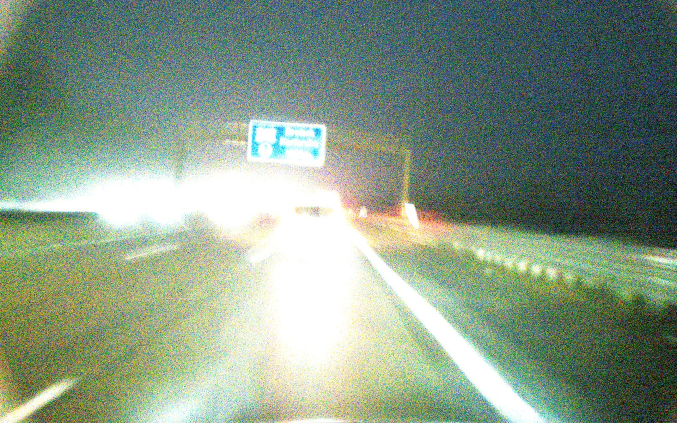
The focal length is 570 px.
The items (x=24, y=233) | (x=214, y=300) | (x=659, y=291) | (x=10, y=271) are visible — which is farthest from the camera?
(x=24, y=233)

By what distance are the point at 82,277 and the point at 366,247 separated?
44.3 feet

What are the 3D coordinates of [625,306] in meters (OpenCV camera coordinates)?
(4.45, 1.49, 8.99)

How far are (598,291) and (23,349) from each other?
9.32m

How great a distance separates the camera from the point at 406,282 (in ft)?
39.7

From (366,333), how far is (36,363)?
12.1 feet

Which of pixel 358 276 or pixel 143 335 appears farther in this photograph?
pixel 358 276

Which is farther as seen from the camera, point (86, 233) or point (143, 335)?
point (86, 233)

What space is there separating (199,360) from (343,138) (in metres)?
41.2

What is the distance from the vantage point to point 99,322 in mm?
7631

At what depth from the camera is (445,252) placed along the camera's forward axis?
21.8 meters

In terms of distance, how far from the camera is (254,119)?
4571 cm

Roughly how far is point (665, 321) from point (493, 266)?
7.81 metres

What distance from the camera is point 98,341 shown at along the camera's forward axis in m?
6.52

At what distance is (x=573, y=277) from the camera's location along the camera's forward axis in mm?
11823

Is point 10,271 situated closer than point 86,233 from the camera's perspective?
Yes

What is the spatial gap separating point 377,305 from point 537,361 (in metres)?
3.70

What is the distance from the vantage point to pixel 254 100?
4525 cm

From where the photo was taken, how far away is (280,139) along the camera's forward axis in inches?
1805

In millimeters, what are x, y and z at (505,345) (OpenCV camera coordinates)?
(1895, 1531, 6668)

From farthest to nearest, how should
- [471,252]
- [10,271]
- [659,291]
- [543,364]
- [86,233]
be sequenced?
[86,233] → [471,252] → [10,271] → [659,291] → [543,364]

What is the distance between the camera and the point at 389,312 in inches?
343

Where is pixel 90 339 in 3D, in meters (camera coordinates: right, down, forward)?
(-2.99, 1.47, 6.69)
